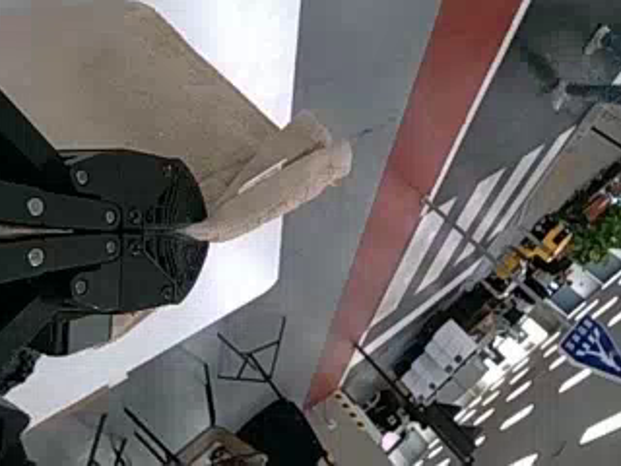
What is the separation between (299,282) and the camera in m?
3.114

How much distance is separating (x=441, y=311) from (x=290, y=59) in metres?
9.305

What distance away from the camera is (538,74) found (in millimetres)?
3416

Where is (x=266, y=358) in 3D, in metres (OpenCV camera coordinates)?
(-0.377, 1.110, 3.776)

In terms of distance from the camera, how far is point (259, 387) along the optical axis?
4184 millimetres

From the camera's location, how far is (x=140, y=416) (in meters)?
2.921

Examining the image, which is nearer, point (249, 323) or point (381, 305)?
point (249, 323)

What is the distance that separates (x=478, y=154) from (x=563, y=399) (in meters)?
5.468

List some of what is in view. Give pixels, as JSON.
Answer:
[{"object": "towel", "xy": [132, 78]}]

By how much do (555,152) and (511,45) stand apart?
12.641ft

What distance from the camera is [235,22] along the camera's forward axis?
0.479 m

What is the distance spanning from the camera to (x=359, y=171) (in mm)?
2571

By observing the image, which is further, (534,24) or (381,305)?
(381,305)

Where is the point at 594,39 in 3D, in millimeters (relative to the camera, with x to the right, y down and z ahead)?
(2715, -1850, 3739)

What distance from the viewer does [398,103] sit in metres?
2.326

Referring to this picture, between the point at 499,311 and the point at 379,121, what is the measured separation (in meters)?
9.539

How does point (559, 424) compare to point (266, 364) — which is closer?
point (266, 364)

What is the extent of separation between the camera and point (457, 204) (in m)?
4.438
